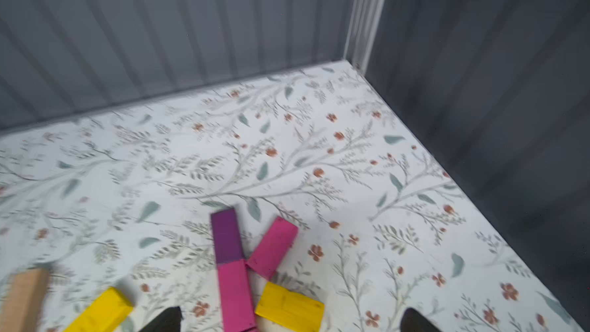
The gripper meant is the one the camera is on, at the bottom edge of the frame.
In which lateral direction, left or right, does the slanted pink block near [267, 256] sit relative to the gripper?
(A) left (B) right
A
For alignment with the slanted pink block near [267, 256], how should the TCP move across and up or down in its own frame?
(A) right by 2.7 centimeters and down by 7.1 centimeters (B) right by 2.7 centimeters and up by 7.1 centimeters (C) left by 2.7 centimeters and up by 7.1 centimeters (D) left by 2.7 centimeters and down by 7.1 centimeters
D
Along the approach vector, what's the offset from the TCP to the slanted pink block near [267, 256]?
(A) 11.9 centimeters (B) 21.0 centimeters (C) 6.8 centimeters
A
